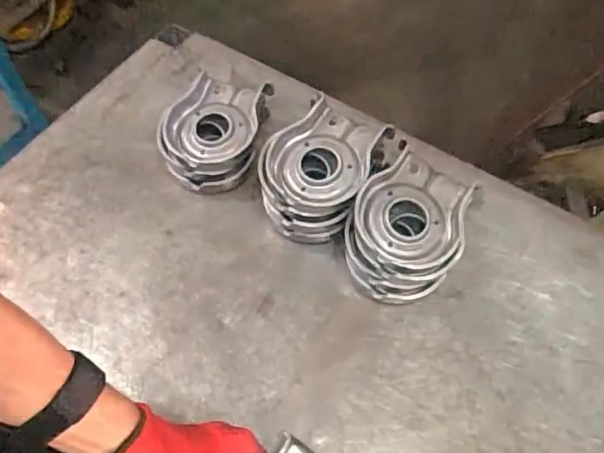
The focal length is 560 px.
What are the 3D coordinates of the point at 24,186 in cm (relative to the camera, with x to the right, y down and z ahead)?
(-31.9, -4.6, 64.0)

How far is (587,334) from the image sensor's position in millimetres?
549

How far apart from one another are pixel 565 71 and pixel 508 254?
3.935ft

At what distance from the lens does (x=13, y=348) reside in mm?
329

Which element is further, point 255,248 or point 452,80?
point 452,80

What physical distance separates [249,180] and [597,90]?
1247 millimetres

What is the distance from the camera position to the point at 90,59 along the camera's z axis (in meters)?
2.025

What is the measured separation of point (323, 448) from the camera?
496 mm

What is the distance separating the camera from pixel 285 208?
0.564 m

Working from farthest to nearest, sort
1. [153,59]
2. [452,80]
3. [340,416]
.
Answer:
1. [452,80]
2. [153,59]
3. [340,416]

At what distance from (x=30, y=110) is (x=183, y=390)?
46.70 inches

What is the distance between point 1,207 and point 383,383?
1.505 ft

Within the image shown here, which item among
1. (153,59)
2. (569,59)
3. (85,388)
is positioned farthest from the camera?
(569,59)

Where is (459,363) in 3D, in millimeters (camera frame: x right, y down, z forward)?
(151, 132, 535)

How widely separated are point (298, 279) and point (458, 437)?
212mm

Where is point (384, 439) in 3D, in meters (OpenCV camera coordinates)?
(0.074, 0.191, 0.500)

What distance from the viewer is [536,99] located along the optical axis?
1582mm

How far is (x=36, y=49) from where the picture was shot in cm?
192.2

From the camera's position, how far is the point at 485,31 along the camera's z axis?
70.33 inches

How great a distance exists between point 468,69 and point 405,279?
1.436 metres

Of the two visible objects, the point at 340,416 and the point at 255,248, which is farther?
the point at 255,248

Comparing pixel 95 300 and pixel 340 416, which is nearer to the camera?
pixel 340 416

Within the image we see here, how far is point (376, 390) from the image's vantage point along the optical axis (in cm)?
51.9
